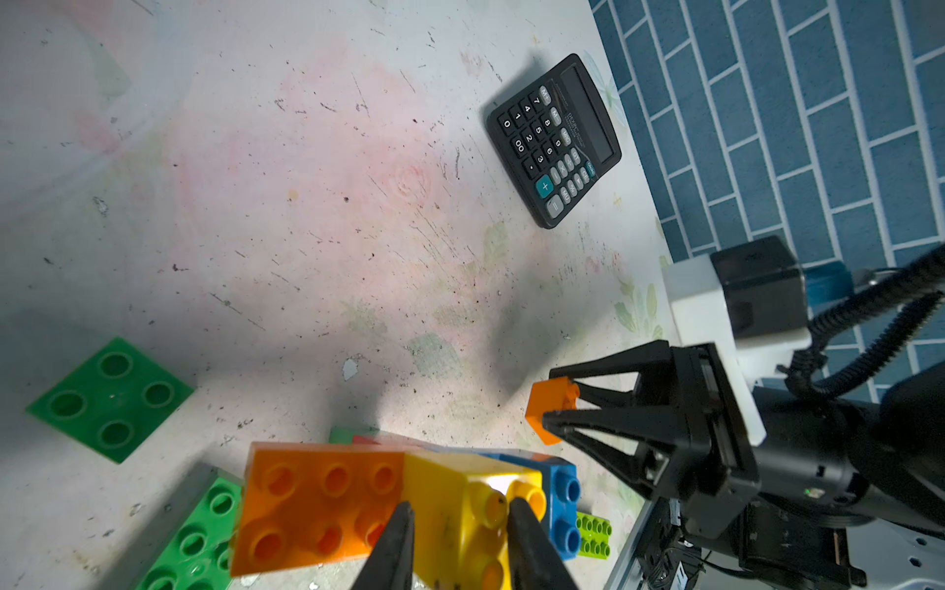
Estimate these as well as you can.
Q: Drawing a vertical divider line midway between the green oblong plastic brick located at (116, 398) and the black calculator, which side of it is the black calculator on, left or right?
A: Right
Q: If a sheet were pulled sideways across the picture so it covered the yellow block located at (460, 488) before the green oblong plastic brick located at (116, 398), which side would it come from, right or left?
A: Right
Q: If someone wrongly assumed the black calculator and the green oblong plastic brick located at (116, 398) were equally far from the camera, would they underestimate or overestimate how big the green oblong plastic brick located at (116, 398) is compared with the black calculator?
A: Overestimate
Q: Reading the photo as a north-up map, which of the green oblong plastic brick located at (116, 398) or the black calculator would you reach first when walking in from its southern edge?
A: The green oblong plastic brick
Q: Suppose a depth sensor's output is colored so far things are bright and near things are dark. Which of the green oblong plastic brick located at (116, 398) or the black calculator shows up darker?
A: The green oblong plastic brick
